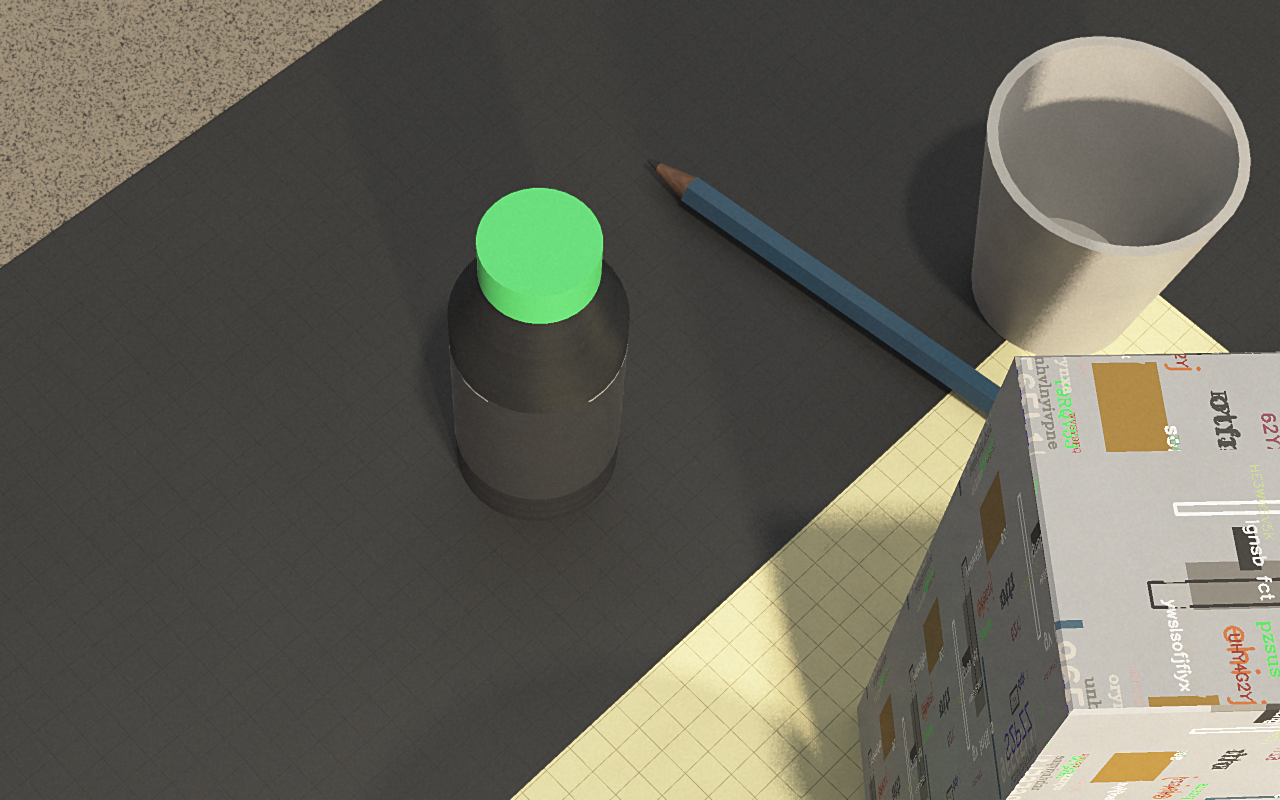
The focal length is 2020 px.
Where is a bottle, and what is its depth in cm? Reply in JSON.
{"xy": [538, 358], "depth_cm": 48.9}
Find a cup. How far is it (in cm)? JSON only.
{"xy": [1100, 179], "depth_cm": 59.7}
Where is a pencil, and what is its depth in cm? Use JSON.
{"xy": [831, 287], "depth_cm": 59.3}
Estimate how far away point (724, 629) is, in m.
0.552
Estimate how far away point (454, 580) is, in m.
0.555
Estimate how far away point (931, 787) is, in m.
0.447
